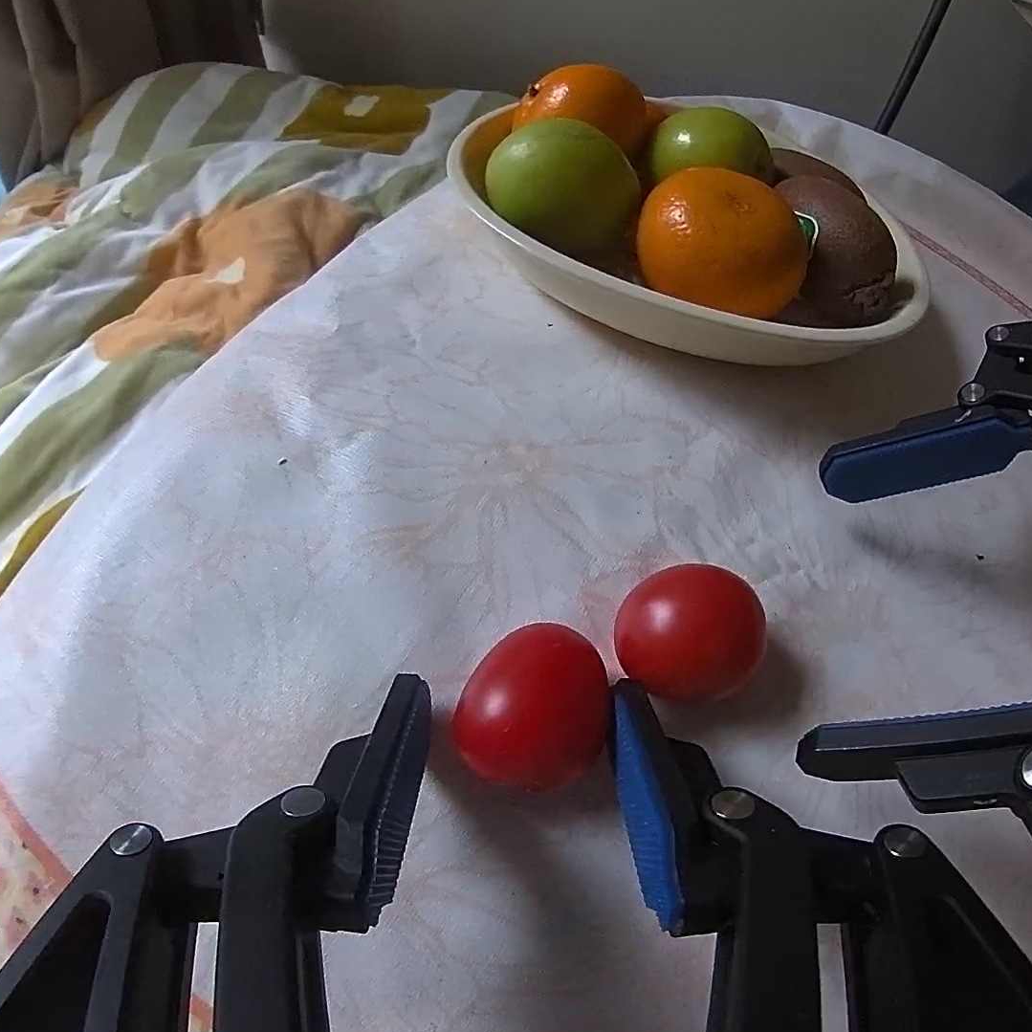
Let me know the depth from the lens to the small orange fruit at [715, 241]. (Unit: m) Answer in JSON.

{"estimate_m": 0.151}

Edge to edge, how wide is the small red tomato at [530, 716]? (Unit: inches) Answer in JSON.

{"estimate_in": 1.1}

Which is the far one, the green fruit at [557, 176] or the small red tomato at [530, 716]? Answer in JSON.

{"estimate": "green fruit"}

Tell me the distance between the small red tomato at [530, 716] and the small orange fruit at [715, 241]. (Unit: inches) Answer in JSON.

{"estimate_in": 5.6}

